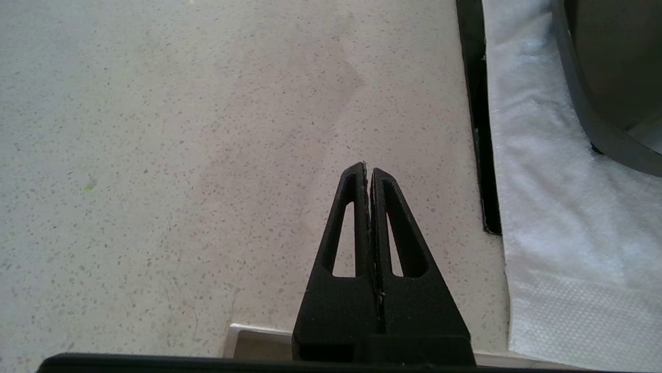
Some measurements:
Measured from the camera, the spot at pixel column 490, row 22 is 43 centimeters away.
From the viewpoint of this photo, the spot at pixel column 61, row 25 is 41 centimeters away.
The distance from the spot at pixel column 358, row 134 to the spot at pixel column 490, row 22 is 25 centimeters.
